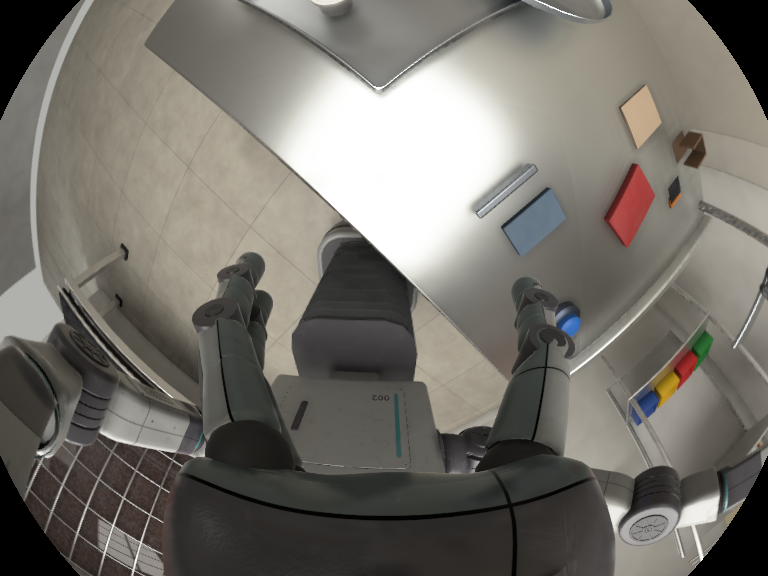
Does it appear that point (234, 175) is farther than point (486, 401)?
No

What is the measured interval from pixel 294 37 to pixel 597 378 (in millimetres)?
2561

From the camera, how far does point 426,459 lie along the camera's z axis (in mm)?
319

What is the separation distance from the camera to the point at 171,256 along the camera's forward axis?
1371 mm

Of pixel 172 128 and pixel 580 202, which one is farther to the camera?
pixel 172 128

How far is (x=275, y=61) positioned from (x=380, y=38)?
0.168 meters

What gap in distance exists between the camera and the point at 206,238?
131.6 cm

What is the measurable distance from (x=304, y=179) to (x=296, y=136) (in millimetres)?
73

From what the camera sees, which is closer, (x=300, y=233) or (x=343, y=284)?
(x=343, y=284)

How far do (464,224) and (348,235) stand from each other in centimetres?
73.3

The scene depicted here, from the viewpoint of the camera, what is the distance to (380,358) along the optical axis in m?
0.612

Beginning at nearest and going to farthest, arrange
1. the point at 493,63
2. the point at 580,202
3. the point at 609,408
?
the point at 493,63 < the point at 580,202 < the point at 609,408

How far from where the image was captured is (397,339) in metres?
0.582

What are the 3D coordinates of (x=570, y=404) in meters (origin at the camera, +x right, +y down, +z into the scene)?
(1.554, 0.971, 1.542)

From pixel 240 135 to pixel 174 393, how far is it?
5.401ft

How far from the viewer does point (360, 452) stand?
0.331 metres

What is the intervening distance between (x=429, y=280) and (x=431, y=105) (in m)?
0.297

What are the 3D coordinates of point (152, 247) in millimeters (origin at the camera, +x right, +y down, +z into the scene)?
(-1761, -308, 1330)

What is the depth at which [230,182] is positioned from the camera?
45.51 inches

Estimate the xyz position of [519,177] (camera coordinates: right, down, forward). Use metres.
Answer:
(0.205, -0.167, 0.318)

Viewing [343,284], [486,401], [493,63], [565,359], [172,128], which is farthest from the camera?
[486,401]

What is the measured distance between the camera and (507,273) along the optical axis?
438mm

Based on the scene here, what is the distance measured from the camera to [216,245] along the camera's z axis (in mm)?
1341
